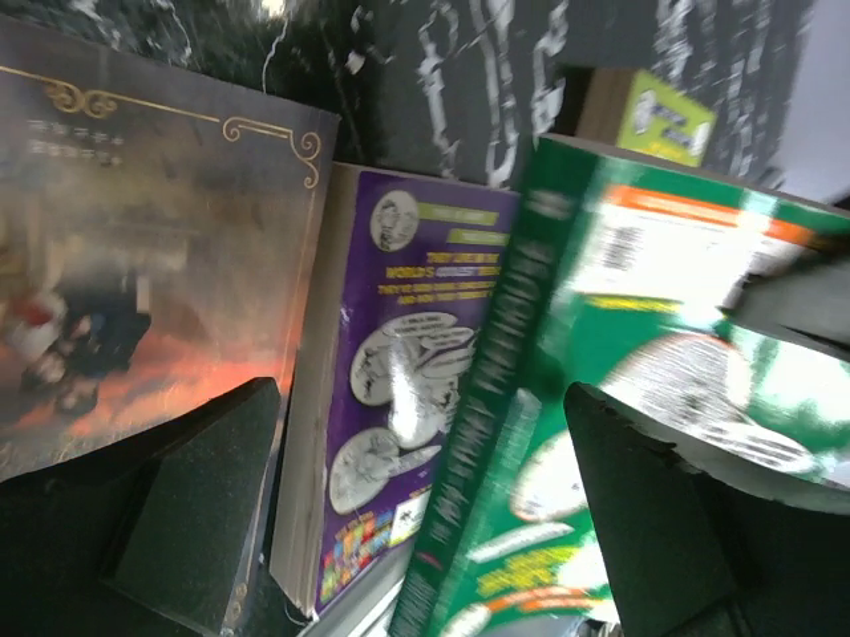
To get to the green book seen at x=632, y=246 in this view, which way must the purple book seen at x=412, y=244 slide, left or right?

right

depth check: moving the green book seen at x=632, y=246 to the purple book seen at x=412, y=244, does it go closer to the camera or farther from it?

farther

